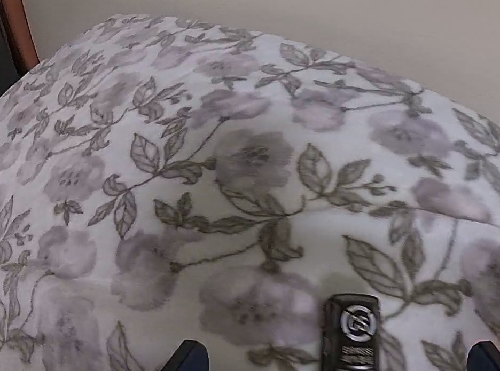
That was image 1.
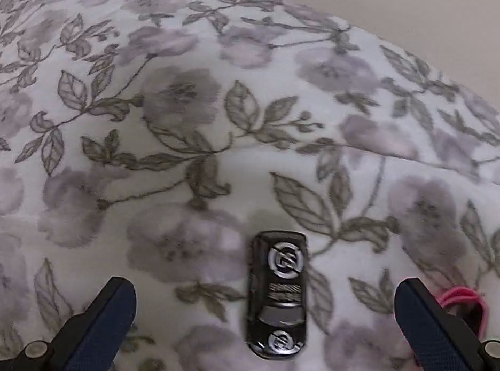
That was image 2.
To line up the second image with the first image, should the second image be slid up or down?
Down
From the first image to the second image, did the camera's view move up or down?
Down
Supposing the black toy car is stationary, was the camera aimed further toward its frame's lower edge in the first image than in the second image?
No
